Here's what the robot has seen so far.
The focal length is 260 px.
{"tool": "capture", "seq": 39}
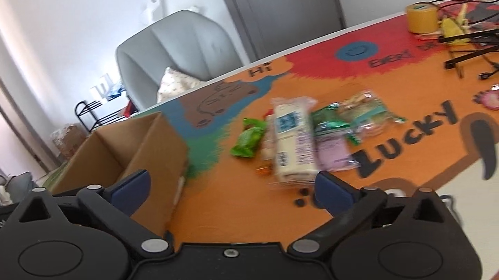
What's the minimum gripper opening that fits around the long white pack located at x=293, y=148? 1.7 inches
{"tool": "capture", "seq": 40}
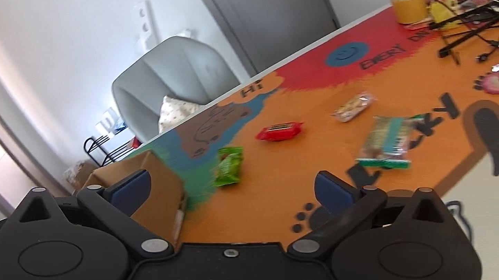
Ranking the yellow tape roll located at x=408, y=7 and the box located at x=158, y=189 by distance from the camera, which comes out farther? the yellow tape roll
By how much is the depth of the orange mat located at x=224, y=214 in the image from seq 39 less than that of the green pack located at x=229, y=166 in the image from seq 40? 2.2 inches
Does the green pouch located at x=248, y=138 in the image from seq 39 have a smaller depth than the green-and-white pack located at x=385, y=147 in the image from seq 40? no
